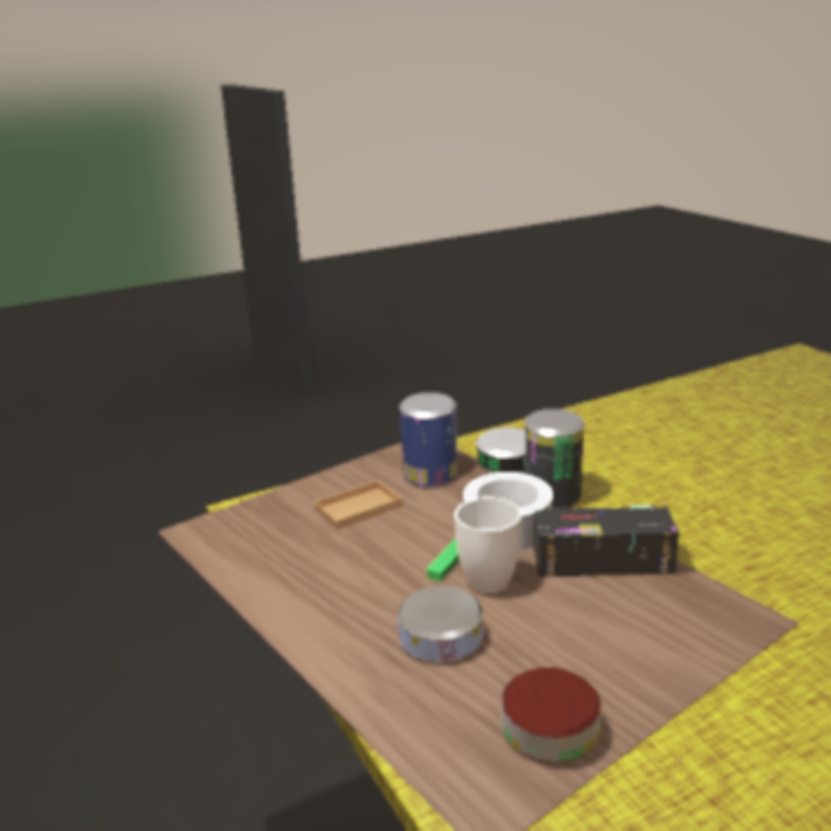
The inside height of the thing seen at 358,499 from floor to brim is 0.4 inches.
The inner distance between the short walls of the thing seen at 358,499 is 3.6 inches.
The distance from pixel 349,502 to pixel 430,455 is 4.8 inches.
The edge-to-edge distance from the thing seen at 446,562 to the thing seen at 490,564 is 0.8 inches.
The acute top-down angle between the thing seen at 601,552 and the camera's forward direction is 87°.
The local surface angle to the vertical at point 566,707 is 90°.
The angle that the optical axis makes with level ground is 24°.
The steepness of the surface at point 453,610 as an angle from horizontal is 0°.
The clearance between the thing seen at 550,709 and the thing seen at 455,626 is 2.9 inches.
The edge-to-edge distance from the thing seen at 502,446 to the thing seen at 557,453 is 1.3 inches.
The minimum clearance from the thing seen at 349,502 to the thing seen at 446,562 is 4.5 inches.
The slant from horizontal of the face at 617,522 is 2°.
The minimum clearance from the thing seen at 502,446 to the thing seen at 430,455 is 1.3 inches.
